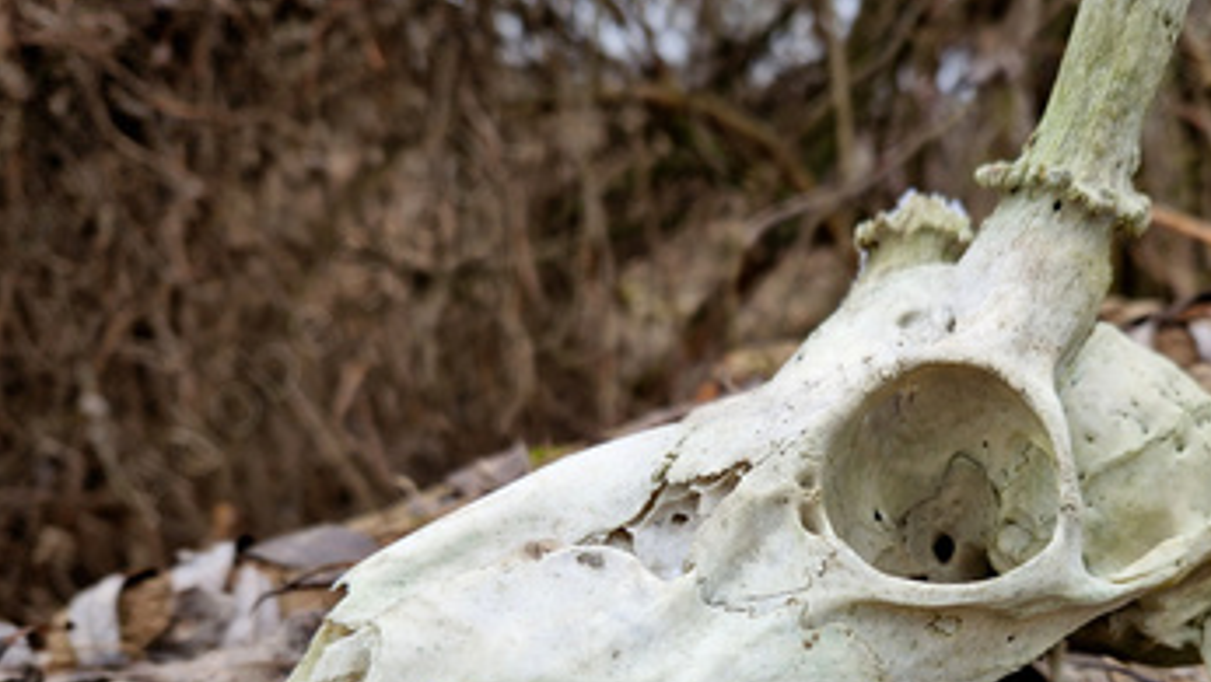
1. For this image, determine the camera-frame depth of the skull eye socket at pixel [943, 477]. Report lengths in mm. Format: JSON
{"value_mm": 282}
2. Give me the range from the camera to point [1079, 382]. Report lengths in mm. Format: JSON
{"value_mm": 283}
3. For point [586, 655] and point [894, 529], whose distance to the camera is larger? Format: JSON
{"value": "point [894, 529]"}
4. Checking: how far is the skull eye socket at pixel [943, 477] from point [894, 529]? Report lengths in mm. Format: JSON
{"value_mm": 13}
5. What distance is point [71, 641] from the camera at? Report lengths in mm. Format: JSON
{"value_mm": 383}
